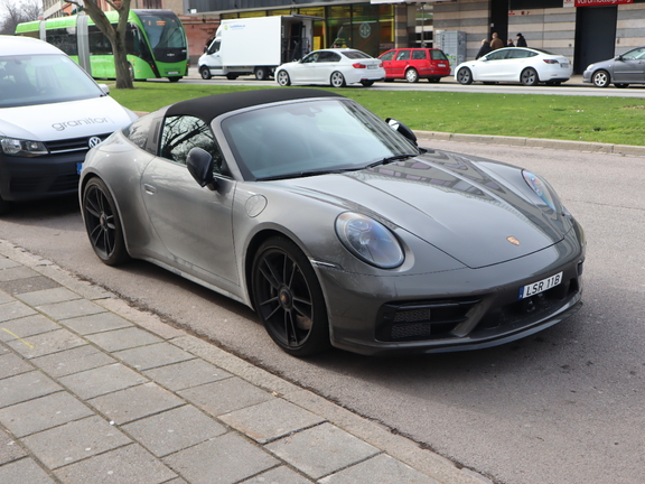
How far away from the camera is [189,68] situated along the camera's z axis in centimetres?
5949

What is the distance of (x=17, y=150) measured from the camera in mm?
7661

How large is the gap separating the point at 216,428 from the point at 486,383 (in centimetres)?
137

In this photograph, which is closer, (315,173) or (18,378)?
(18,378)

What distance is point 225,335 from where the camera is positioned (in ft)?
14.7

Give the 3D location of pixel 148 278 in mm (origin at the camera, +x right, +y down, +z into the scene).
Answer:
(-1350, 282, 5713)

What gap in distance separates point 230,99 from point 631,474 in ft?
11.2

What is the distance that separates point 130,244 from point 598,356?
348 cm

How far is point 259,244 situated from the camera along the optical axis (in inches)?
164

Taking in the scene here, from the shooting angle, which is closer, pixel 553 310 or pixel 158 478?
pixel 158 478

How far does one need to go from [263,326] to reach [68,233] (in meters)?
3.74

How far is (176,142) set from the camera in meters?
5.14

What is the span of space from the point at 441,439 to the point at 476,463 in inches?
9.2

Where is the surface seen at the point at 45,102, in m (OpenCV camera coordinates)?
(-3.24, -1.63, 8.63)

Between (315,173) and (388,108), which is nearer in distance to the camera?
(315,173)

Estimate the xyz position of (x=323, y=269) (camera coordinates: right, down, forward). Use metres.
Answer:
(0.00, 0.14, 3.69)

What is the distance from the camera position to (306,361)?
13.2 ft

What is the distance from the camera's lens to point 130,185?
215 inches

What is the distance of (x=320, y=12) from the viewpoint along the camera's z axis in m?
43.6

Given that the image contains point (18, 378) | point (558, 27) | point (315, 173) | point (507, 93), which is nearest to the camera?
point (18, 378)

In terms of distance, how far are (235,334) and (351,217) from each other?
1.20m

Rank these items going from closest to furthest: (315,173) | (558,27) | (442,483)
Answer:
(442,483) < (315,173) < (558,27)

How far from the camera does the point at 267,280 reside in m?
4.14
